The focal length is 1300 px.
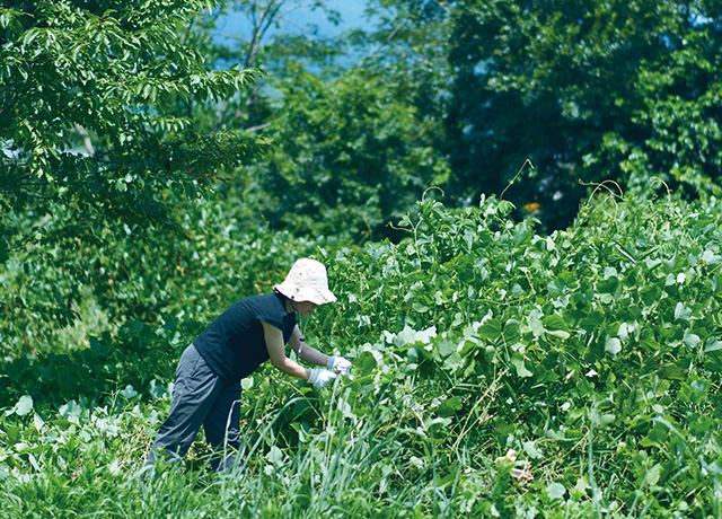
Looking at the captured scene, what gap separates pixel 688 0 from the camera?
26.3 meters

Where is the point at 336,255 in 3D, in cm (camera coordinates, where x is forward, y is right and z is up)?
(1029, -19, 3)

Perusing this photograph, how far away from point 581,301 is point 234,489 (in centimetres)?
204

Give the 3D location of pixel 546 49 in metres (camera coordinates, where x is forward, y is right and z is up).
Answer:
(27.22, 3.88, 4.40)

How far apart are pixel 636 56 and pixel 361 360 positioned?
21.1 metres

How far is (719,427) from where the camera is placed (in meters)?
5.73

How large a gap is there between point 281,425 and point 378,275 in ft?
7.82

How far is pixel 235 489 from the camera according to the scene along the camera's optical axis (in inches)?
225

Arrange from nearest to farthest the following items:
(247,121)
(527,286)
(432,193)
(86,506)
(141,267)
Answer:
(86,506), (527,286), (141,267), (432,193), (247,121)

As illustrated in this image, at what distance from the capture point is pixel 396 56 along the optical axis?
42.7 m

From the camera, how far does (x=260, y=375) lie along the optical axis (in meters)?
7.62

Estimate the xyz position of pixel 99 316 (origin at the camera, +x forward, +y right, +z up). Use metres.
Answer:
(19.02, -3.82, -0.83)

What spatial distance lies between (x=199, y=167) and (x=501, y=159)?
22.5m

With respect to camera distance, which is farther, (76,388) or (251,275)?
(251,275)

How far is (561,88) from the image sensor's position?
2703cm

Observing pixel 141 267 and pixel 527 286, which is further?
pixel 141 267

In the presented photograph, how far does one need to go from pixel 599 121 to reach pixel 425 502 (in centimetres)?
2173

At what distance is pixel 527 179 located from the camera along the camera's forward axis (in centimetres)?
3117

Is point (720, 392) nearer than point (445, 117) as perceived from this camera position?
Yes

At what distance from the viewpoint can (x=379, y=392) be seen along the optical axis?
6398mm

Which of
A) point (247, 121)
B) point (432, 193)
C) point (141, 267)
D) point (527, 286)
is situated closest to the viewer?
point (527, 286)

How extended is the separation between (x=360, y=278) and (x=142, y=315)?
20.9ft

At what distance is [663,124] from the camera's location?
2525 cm
